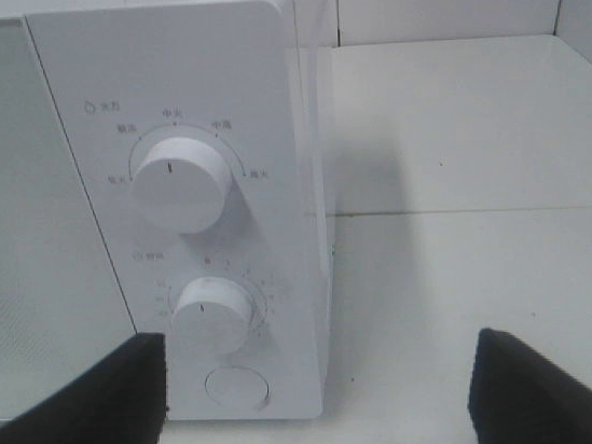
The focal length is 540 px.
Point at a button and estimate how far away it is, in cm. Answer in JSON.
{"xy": [237, 389], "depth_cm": 30.2}
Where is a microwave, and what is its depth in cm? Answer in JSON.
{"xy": [287, 124], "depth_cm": 21.3}
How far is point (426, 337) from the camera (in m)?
0.387
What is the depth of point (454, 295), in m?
0.423
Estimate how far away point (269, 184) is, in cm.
22.8
